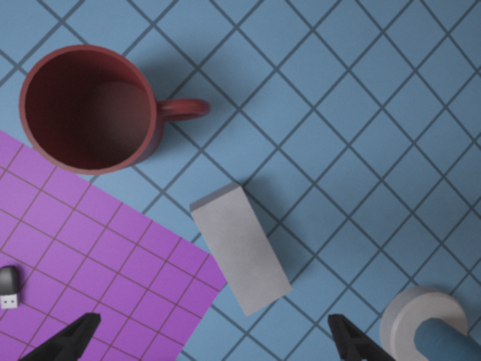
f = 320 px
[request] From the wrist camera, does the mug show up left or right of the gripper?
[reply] left
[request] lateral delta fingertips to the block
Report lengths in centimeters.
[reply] 1.2 cm to the right
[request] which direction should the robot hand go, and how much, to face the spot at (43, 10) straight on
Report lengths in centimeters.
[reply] 14.4 cm to the left; 14.8 cm up
